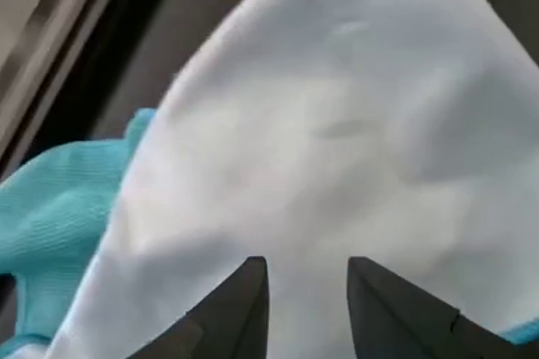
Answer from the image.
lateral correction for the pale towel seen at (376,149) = 0.024 metres to the right
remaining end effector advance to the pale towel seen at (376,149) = 0.044 metres
